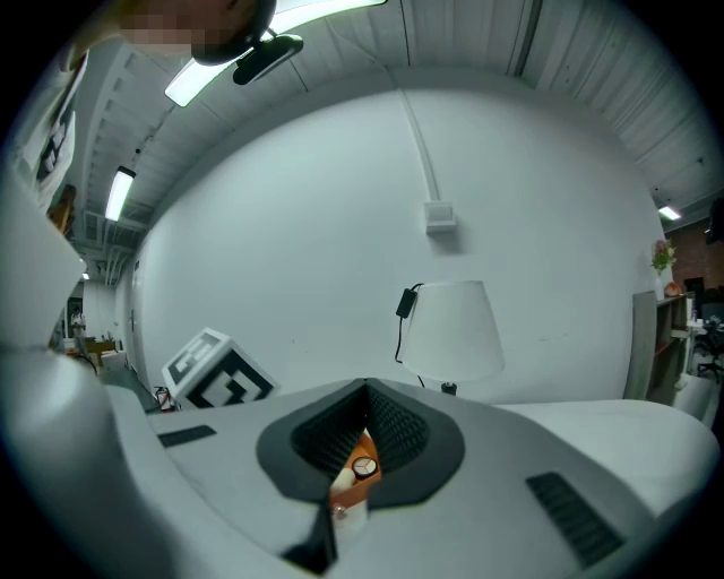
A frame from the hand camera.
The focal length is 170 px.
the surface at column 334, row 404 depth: 76 millimeters.
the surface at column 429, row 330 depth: 291 millimeters.
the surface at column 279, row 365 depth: 581 millimeters.
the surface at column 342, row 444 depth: 77 millimeters.
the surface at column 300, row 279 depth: 584 millimeters.
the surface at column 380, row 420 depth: 84 millimeters.
